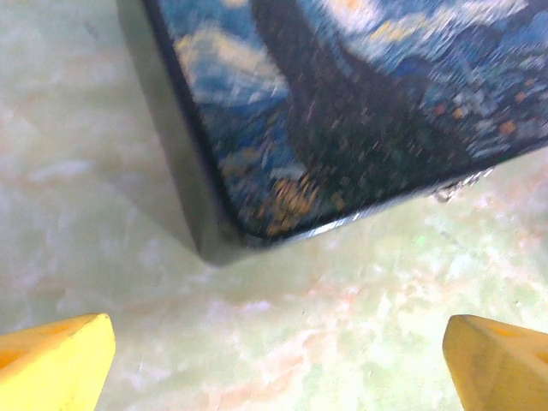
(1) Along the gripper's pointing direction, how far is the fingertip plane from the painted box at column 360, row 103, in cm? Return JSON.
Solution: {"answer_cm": 7}
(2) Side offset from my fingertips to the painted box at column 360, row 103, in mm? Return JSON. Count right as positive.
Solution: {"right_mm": 32}
